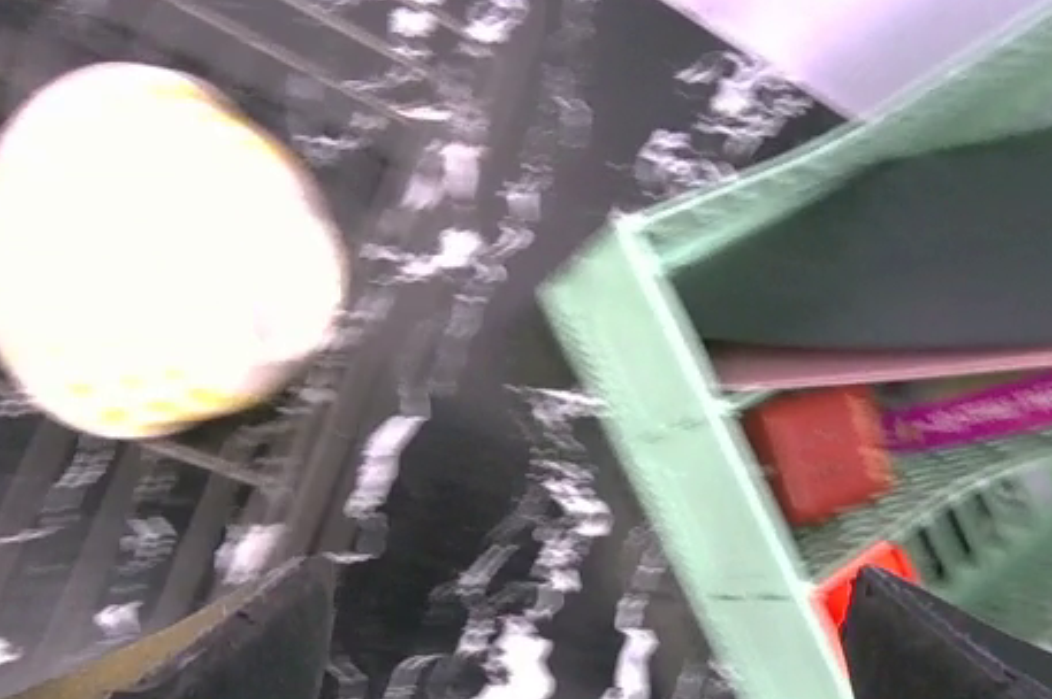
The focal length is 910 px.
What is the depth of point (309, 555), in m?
0.372
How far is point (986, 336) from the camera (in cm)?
27.8
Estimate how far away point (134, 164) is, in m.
0.257
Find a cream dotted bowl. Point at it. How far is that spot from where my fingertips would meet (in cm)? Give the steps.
Where the fingertips would meet: pixel (578, 585), depth ≈ 14.9 cm
Cream dotted bowl: pixel (162, 274), depth ≈ 25.7 cm
Forward = object depth - fingertip depth = 25.7 - 14.9 = 10.8 cm
Right of the fingertips ≈ -12.1 cm
Down from the fingertips ≈ -7.5 cm
Distance = √(forward² + right² + down²) = √(10.8² + (-12.1)² + (-7.5)²) = 17.9 cm
